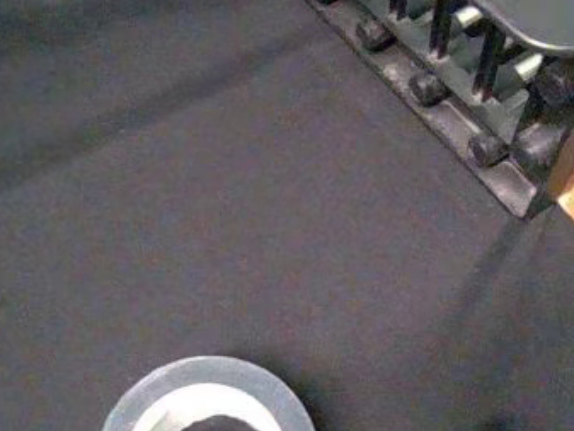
what is distance of the point at (33, 305) to the camera
Reply in plain English. Answer: Around 22.1 cm.
For the point at (523, 33) and the point at (505, 304), whose distance to the camera is larger? Reply in plain English. Answer: The point at (505, 304) is farther.
I'd like to know which is nearer the camera: the point at (493, 329) or the point at (569, 82). Reply in plain English. Answer: The point at (569, 82) sits closer.
